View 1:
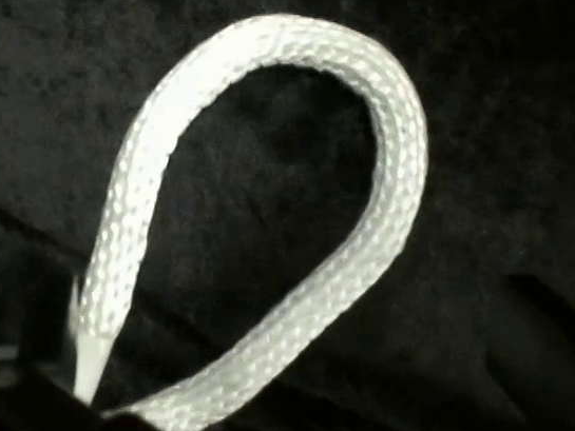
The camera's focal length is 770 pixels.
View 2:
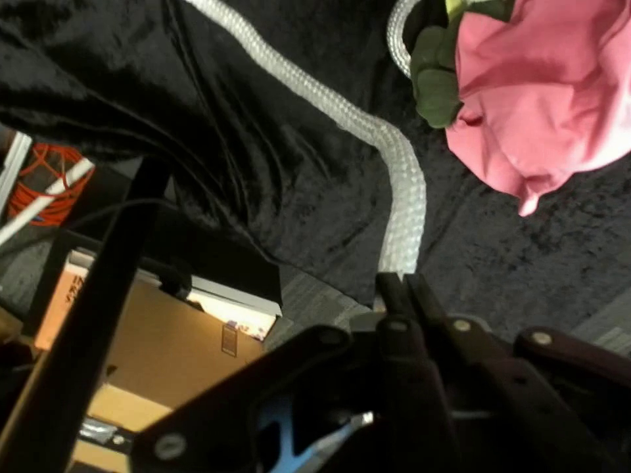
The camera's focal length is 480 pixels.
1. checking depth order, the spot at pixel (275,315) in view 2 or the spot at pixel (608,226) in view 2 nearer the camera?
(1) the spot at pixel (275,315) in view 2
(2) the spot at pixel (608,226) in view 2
2
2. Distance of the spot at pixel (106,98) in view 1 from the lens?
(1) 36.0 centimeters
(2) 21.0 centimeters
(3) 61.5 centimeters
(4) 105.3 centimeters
2
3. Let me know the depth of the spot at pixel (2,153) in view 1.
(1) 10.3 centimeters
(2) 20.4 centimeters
2
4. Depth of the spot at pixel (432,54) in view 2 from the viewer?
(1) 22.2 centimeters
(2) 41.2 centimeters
2
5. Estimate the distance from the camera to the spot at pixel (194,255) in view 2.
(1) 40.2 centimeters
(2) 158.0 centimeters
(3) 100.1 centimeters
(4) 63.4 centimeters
3
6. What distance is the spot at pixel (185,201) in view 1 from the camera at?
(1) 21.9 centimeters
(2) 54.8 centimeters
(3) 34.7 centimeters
1
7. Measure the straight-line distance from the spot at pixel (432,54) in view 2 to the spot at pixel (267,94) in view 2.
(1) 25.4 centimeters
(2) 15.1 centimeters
2
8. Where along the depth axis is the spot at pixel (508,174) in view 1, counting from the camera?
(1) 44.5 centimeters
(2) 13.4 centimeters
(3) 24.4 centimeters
3
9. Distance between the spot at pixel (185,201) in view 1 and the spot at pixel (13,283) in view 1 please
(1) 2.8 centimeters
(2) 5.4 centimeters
2
